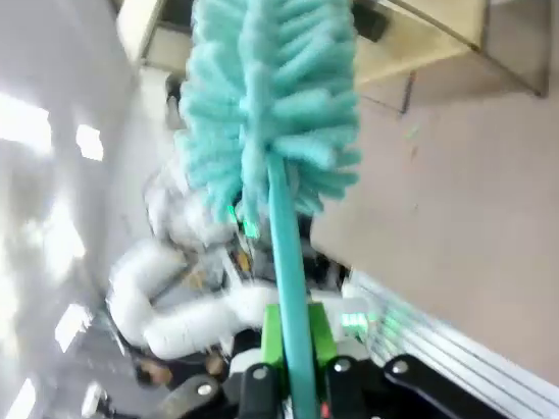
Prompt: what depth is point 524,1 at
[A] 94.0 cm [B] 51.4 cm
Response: B

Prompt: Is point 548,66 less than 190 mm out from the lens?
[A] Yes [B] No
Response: B

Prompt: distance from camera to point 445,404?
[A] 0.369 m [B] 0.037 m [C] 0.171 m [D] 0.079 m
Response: D

